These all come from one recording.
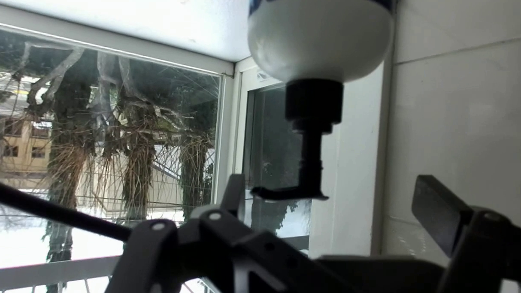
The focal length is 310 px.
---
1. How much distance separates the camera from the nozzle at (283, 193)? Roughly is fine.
127mm.
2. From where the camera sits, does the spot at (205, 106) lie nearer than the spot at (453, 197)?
No.
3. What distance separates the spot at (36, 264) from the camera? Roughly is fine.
363mm.
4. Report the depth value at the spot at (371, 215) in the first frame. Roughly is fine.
299mm.
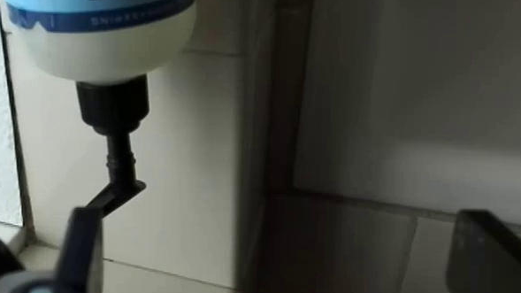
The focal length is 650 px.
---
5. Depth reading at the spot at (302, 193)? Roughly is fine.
391mm.
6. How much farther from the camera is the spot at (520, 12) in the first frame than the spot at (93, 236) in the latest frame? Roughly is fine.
88mm.
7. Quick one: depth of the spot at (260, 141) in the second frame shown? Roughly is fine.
330mm.
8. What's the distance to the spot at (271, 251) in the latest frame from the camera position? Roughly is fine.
413mm.
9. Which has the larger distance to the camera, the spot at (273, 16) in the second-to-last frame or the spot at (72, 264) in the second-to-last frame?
The spot at (72, 264) in the second-to-last frame.
